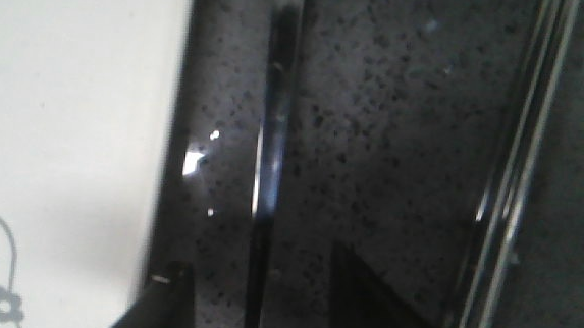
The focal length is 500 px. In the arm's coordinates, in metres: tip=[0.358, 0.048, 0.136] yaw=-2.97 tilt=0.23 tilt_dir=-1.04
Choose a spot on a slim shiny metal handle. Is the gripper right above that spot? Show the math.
Slim shiny metal handle: at (265, 176)
Where the gripper would land: (273, 260)
Gap right in the picture ≈ -0.002 m
Gap up in the picture ≈ 0.025 m
Picture right, in the arm's axes = (cos(yaw), sin(yaw)) = (cos(-2.97), sin(-2.97)) = (-0.985, -0.171)
Picture up, in the arm's axes = (-sin(yaw), cos(yaw)) = (0.171, -0.985)
Move = gap right · picture right + gap up · picture up = -0.002 · (-0.985, -0.171) + 0.025 · (0.171, -0.985) = (0.006, -0.024) m
Goal = tip + move = (0.358, 0.048) + (0.006, -0.024) = (0.364, 0.024) m
Distance to move = √(0.006² + (-0.024)²) = 0.025 m
Lined up (within 0.02 m)? 0.025 ≥ 0.02, so no
